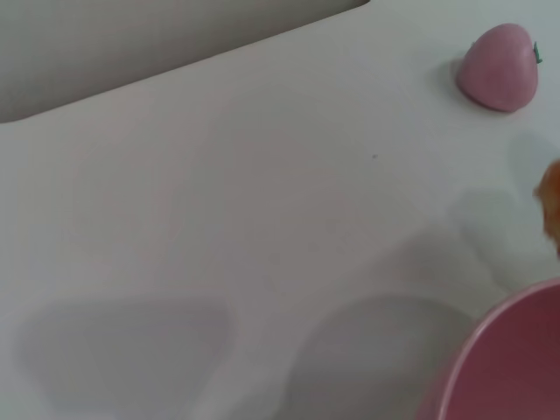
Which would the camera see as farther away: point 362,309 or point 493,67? point 493,67
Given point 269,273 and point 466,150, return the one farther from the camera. point 466,150
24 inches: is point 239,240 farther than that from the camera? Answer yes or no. no
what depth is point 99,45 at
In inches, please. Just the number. 14.6
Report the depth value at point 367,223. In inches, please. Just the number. 13.7
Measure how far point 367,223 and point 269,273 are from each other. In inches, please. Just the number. 3.0
